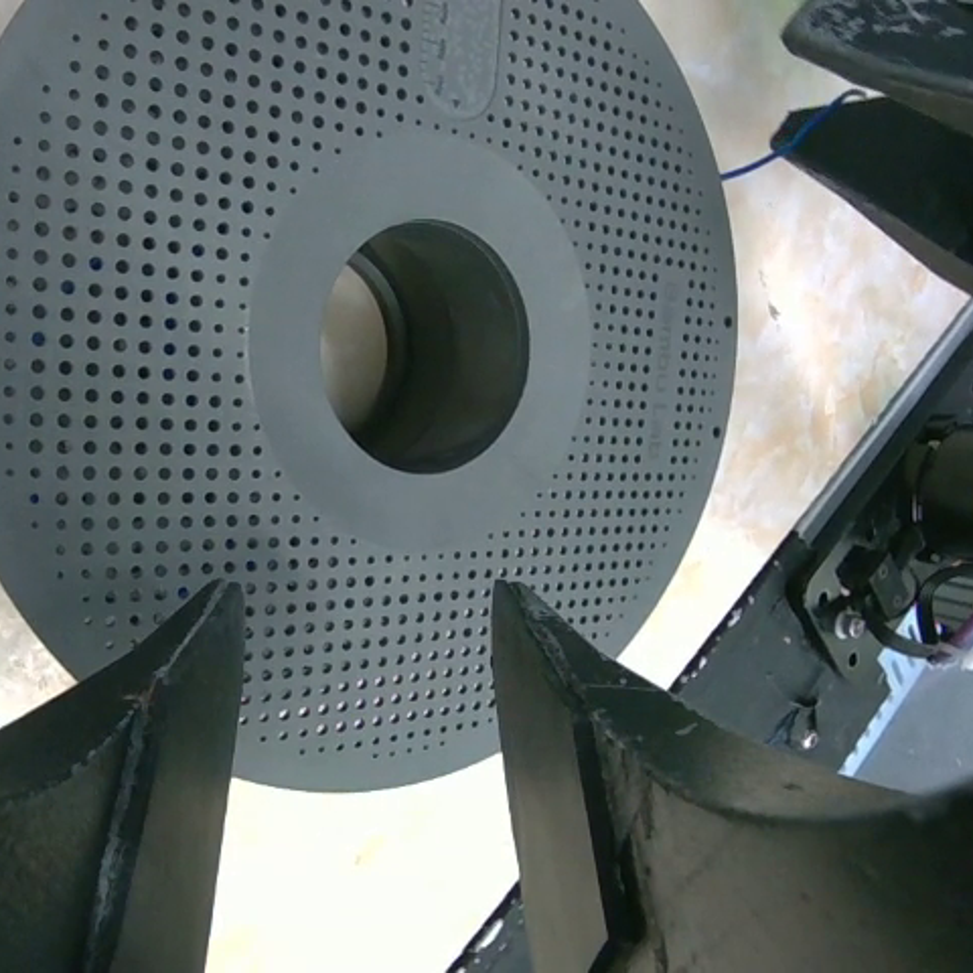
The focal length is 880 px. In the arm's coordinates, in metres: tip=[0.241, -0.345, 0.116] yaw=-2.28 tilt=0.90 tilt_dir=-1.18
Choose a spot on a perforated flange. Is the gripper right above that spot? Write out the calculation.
Perforated flange: at (201, 140)
Spot straight below the gripper: (287, 568)
Gap right in the picture ≈ -0.018 m
Gap up in the picture ≈ 0.081 m
Picture right, in the arm's axes = (cos(yaw), sin(yaw)) = (cos(-2.28), sin(-2.28)) = (-0.651, -0.759)
Picture up, in the arm's axes = (-sin(yaw), cos(yaw)) = (0.759, -0.651)
Move = gap right × picture right + gap up × picture up = -0.018 × (-0.651, -0.759) + 0.081 × (0.759, -0.651) = (0.073, -0.039) m
Goal = tip + move = (0.241, -0.345) + (0.073, -0.039) = (0.314, -0.384) m
Length of the move = √(0.073² + (-0.039)²) = 0.083 m
Lined up (within 0.02 m)? 0.083 ≥ 0.02, so no
